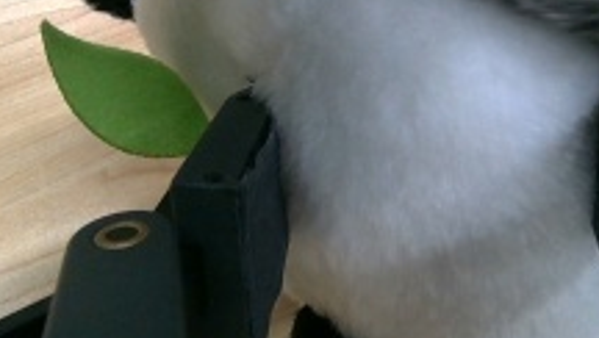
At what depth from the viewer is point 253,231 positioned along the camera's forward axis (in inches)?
2.96

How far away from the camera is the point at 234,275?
72 millimetres

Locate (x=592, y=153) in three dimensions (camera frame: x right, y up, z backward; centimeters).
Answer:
(4.1, 0.2, -7.9)

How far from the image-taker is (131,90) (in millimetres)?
119

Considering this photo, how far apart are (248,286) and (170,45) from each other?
5.6 cm

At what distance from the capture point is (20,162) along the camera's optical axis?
167 mm

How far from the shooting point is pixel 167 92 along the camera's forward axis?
12.1 cm

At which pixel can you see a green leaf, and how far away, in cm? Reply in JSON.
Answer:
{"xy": [126, 98], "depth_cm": 11.9}

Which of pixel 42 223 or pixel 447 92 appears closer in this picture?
pixel 447 92

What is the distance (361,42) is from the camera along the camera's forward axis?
0.077 metres

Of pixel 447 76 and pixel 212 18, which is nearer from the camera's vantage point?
pixel 447 76

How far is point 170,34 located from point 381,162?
0.161ft

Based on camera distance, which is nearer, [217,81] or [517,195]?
[517,195]

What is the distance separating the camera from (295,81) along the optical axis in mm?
86

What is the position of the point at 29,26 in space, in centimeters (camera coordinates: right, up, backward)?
(-8.0, 4.3, -18.9)

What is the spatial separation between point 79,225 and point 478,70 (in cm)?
11.8

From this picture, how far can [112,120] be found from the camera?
0.118 metres
